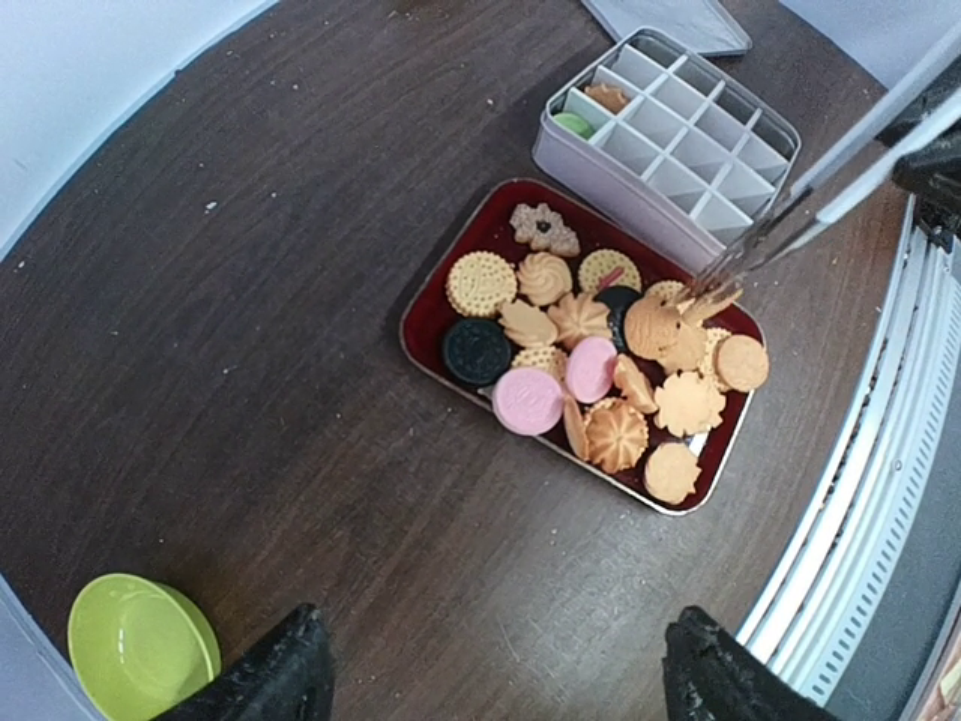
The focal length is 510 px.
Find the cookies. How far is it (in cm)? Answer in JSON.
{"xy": [601, 361], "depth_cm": 32.6}
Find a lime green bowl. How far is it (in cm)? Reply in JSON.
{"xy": [135, 646], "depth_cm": 25.5}
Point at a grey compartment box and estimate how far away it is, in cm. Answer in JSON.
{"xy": [676, 135], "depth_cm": 36.5}
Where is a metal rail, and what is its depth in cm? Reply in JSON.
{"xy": [886, 451], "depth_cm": 36.0}
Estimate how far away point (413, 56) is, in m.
0.41
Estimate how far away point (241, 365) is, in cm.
32.5
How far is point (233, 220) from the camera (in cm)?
34.9
